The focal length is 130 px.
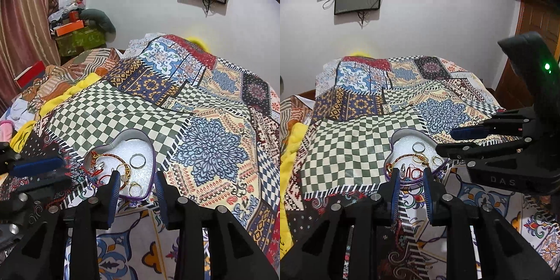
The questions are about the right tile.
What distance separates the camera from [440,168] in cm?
19.9

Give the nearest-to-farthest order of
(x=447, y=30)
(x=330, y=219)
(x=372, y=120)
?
(x=330, y=219)
(x=372, y=120)
(x=447, y=30)

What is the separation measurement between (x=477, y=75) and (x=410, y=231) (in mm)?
2060

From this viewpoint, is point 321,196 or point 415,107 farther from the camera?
point 415,107

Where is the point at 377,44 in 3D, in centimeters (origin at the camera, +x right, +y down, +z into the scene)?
(-38.3, -90.8, 96.2)

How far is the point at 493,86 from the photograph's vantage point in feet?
6.280

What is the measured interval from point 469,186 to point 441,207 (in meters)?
0.121

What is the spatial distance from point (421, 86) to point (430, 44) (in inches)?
42.29

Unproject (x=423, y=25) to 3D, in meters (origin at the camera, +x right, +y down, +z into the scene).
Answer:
(0.058, -1.130, 0.941)

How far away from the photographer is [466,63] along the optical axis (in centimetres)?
145.5

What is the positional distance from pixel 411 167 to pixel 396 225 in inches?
3.57

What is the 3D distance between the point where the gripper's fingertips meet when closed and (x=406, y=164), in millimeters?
71

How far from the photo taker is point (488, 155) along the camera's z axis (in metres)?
0.107

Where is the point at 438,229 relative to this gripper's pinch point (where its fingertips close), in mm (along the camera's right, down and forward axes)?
(34, 87, 19)

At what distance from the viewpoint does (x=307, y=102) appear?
543mm

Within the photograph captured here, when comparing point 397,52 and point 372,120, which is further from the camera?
point 397,52

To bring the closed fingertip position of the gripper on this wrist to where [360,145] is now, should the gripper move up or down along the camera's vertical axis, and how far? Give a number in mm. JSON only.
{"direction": "up", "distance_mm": 24}

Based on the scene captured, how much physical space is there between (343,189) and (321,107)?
0.298 metres

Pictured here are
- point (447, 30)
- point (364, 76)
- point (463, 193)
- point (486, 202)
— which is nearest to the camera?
point (486, 202)

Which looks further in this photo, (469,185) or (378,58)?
(378,58)

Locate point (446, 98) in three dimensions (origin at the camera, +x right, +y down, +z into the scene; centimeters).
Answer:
(7.7, -11.8, 35.7)

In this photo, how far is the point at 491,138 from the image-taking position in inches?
9.68

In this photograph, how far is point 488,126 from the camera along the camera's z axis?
0.524 feet

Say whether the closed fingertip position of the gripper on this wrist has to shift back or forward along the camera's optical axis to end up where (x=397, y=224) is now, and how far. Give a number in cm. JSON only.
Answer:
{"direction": "forward", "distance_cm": 2.1}

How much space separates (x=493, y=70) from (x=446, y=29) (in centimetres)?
110.6

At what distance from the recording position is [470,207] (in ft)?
0.233

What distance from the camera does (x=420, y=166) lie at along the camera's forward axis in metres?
0.201
